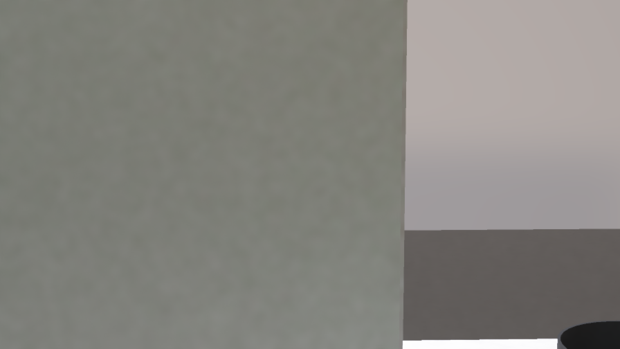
nearer item, the spot at pixel (x=583, y=333) vs the spot at pixel (x=410, y=345): The spot at pixel (x=583, y=333).
the spot at pixel (x=172, y=43) depth estimate: 0.66 meters.
the spot at pixel (x=87, y=334) depth value: 0.68 meters.
range to the spot at pixel (x=308, y=177): 0.71 meters.
the spot at pixel (x=398, y=112) observed depth: 0.72 meters.
the spot at pixel (x=553, y=342) depth value: 1.16 meters.
straight-line distance the spot at pixel (x=553, y=342) to the spot at pixel (x=87, y=334): 0.71 meters.
